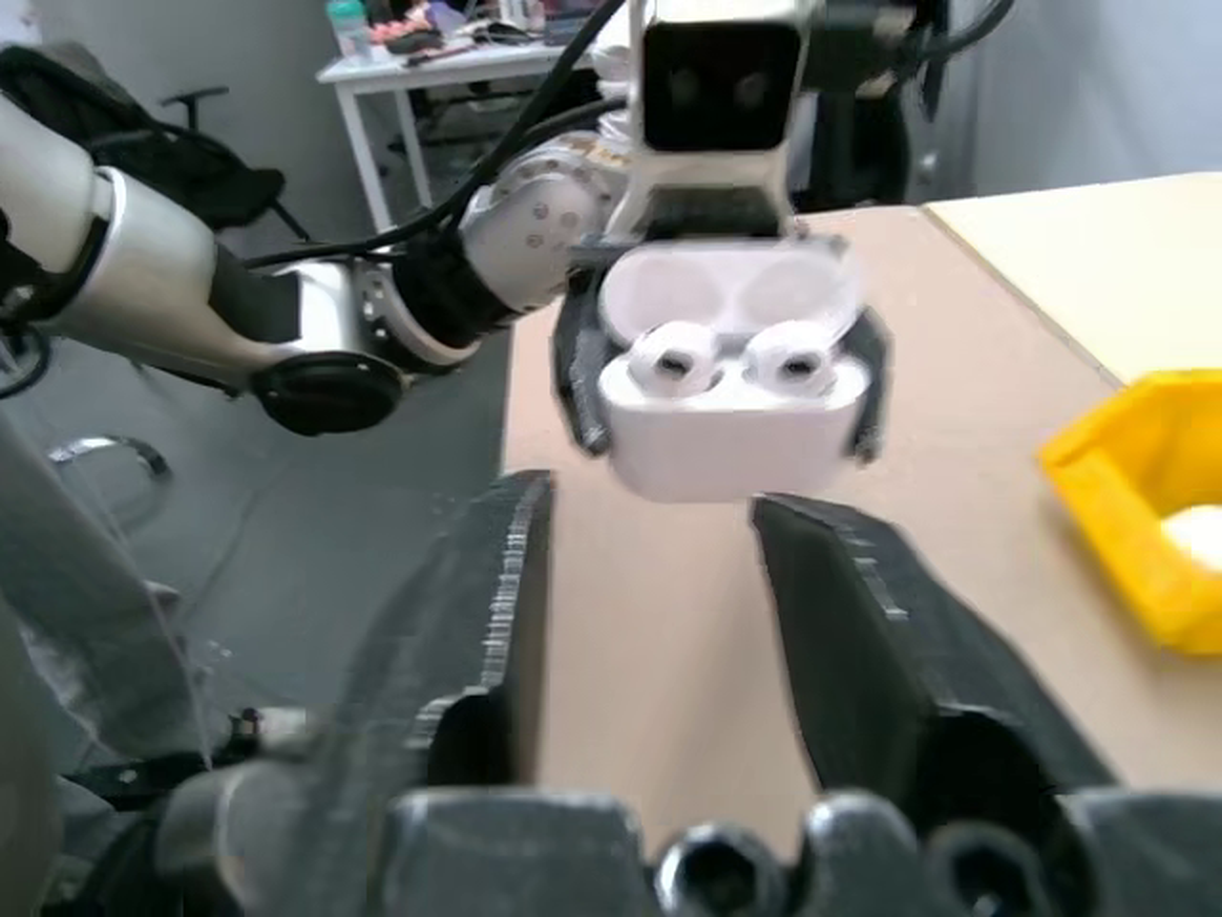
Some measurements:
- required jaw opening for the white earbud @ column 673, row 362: 1.6 centimetres.
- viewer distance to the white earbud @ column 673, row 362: 13.8 centimetres.
